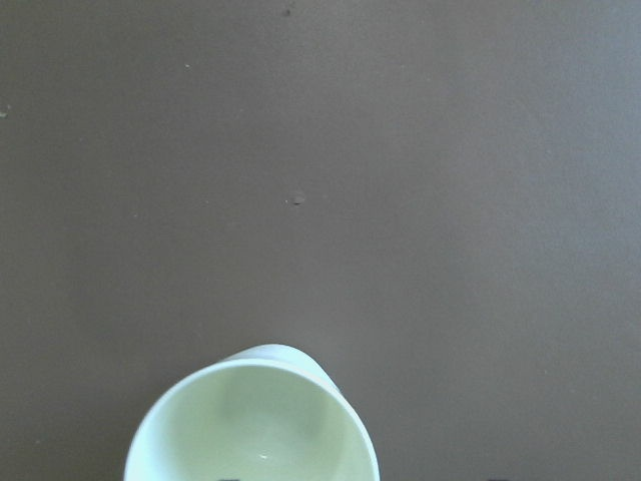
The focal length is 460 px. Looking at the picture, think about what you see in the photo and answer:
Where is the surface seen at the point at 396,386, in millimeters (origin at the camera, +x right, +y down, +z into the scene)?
(36, 71, 224)

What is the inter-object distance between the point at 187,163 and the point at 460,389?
17.2cm

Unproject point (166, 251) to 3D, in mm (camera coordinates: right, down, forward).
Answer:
(-75, 6, 224)

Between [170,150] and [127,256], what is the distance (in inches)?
2.16

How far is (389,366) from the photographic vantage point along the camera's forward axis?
0.737 feet

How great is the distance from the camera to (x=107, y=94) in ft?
0.742

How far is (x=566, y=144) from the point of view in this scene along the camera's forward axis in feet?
0.762

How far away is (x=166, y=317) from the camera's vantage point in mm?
222

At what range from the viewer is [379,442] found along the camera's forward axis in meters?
0.223

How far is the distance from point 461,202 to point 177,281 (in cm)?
14.4

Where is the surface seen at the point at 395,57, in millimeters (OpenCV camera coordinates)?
(37, -91, 231)

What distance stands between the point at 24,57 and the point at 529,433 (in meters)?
0.307

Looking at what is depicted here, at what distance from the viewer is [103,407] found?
0.219 metres

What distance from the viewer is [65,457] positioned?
0.714 ft

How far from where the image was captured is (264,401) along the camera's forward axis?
0.710 feet

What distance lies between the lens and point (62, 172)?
224 mm

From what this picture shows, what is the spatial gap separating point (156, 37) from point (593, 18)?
221 mm

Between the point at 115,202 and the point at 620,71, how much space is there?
0.261 metres

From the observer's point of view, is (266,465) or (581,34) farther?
(581,34)
